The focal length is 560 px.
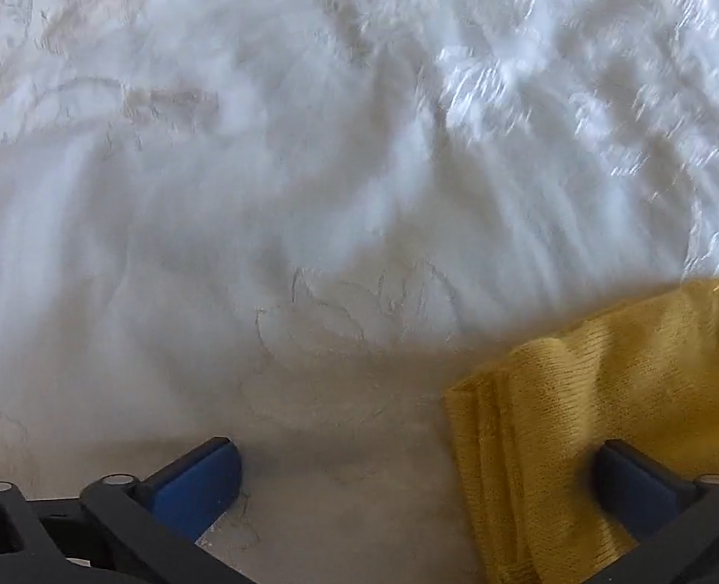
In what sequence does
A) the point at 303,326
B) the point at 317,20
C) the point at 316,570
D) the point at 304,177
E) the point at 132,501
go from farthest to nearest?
the point at 317,20 → the point at 304,177 → the point at 303,326 → the point at 316,570 → the point at 132,501

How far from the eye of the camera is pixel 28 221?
15.0 cm

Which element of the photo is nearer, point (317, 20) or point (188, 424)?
point (188, 424)

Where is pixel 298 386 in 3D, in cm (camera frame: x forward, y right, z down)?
(13.6, -1.5, 2.3)

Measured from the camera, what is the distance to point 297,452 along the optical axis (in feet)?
0.429

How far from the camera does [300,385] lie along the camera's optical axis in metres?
0.136

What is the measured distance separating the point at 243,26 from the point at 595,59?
13.8cm

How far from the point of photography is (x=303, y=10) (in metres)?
0.200

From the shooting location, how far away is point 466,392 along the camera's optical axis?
13.5 cm

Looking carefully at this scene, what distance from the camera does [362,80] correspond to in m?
0.182

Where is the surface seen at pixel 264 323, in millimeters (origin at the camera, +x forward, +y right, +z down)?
(141, -24, 8)

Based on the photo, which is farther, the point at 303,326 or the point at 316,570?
the point at 303,326

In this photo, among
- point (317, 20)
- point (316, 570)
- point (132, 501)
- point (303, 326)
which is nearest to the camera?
point (132, 501)

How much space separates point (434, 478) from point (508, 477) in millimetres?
18

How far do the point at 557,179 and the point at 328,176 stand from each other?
72 millimetres

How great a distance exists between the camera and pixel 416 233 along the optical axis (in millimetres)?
156

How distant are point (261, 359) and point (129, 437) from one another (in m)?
0.039

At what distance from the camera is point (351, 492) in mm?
127

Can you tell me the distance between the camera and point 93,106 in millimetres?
173

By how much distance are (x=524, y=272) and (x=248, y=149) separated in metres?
0.090

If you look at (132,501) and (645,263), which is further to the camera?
(645,263)

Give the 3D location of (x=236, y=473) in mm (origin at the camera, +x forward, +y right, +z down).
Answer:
(125, -30, 42)

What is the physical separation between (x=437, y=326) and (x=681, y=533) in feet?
0.279
